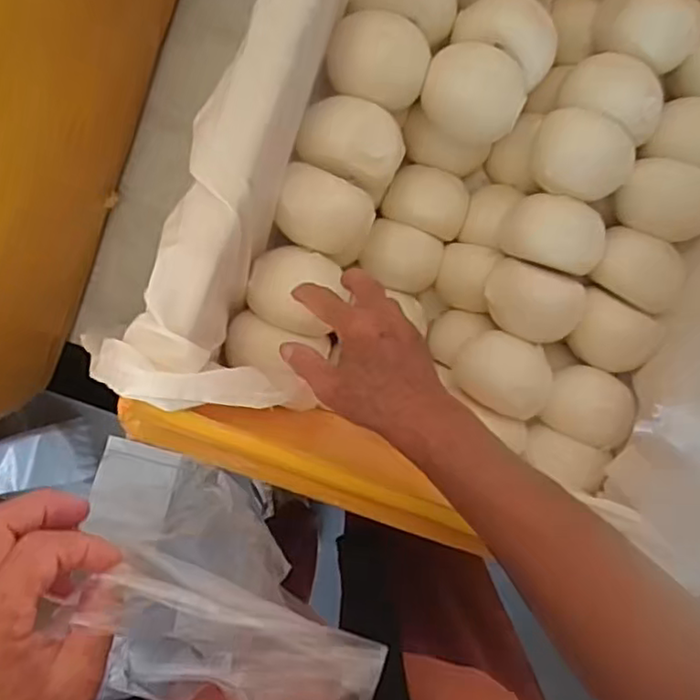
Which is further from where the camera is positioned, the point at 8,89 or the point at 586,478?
the point at 586,478

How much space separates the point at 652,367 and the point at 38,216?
525 mm

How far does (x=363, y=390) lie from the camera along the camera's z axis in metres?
0.398

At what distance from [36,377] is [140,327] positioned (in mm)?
265

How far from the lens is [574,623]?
305 mm

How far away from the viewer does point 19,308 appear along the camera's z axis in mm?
524

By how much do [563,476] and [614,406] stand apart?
0.256 feet

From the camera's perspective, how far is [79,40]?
0.461 metres

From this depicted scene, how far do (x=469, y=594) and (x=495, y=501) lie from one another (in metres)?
0.237

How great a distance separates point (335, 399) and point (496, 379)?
0.653ft

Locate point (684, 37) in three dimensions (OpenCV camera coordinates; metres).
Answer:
(0.287, -0.267, 0.548)

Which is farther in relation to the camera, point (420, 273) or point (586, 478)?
point (420, 273)

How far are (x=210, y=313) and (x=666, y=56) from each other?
0.455 m

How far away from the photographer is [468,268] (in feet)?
2.000

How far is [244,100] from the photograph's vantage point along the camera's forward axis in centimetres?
41.0

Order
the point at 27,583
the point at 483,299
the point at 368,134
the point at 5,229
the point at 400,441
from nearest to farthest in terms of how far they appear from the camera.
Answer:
1. the point at 27,583
2. the point at 400,441
3. the point at 5,229
4. the point at 368,134
5. the point at 483,299

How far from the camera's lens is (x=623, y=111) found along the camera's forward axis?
53.9 cm

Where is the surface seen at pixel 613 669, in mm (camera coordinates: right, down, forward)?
(119, 144, 289)

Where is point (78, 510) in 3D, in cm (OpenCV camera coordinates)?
(-13.3, 7.8, 31.3)

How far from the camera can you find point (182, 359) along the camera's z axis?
423 millimetres

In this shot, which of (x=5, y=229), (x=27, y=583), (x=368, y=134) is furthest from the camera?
(x=368, y=134)

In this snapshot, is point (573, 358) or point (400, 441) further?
point (573, 358)

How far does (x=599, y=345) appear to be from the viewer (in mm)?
603
